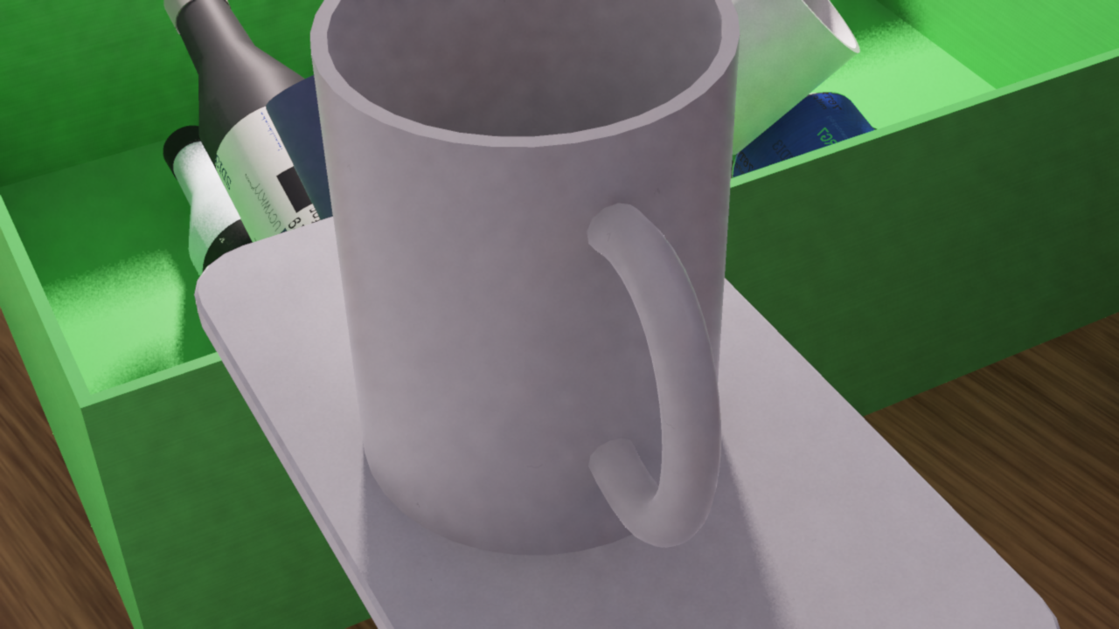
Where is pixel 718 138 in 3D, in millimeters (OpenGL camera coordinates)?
(28, 31, -293)

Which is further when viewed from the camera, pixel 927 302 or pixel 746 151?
pixel 746 151

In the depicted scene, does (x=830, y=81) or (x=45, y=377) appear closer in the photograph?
(x=45, y=377)

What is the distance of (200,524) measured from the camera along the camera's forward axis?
63.5cm

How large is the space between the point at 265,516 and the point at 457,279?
0.382 meters

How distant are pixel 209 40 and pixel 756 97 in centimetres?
27.0

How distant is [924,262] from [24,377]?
0.451 metres

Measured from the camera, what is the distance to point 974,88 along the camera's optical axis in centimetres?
102.1

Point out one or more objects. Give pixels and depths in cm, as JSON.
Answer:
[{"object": "mug", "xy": [524, 254], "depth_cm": 28.4}]

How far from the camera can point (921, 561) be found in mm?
332

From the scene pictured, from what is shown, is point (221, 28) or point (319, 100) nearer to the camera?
point (319, 100)

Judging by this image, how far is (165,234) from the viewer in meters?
0.922

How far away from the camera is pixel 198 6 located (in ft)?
2.710

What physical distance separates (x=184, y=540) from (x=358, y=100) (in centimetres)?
39.2

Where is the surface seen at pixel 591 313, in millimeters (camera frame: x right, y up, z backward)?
(6, 0, -295)

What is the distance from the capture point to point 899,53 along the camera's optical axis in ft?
3.454

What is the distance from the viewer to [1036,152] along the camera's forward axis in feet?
2.457

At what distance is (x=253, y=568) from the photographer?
663 millimetres
